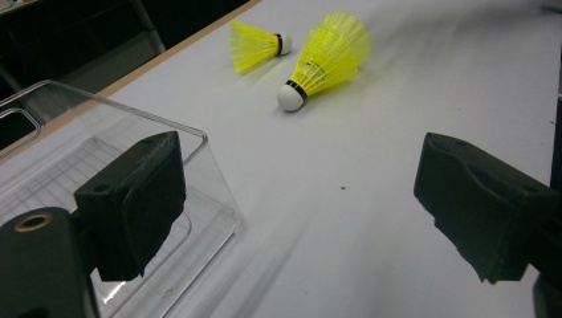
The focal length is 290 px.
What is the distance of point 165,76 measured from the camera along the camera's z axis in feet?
1.434

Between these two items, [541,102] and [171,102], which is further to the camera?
[171,102]

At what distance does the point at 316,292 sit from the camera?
159 mm

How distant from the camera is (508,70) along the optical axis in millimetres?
267

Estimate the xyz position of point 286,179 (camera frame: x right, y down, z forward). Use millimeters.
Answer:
(5, 16, 226)

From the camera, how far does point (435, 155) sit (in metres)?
0.083

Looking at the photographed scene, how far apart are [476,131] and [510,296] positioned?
0.412ft

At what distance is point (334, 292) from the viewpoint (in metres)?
0.157

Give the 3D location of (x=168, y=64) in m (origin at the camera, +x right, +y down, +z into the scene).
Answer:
(-0.185, -0.157, 0.473)

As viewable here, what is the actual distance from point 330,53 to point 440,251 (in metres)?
0.201

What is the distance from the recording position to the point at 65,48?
1519mm

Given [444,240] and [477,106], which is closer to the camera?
[444,240]

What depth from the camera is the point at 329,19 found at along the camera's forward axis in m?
0.294

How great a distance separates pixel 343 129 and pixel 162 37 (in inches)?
74.27

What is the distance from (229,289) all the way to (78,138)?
0.980ft

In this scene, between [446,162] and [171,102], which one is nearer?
[446,162]

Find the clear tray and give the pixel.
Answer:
[199, 191]

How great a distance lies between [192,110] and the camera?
13.39 inches
